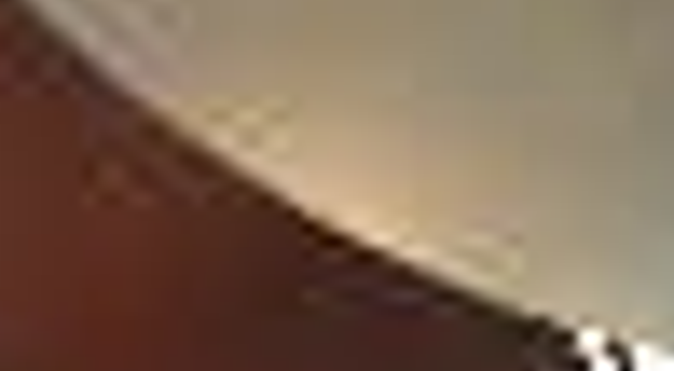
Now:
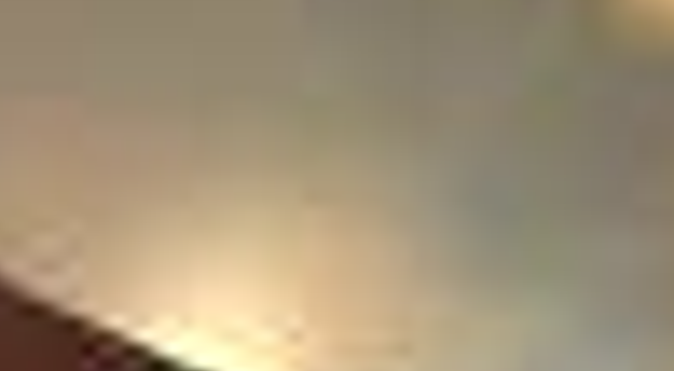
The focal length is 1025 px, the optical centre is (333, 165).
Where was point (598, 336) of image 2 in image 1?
out of view
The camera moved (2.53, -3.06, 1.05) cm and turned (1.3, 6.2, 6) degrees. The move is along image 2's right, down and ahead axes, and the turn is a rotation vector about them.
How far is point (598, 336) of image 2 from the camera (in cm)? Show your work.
Match in image 1: out of view, so can't triangulate
Depth: about 32.5 cm
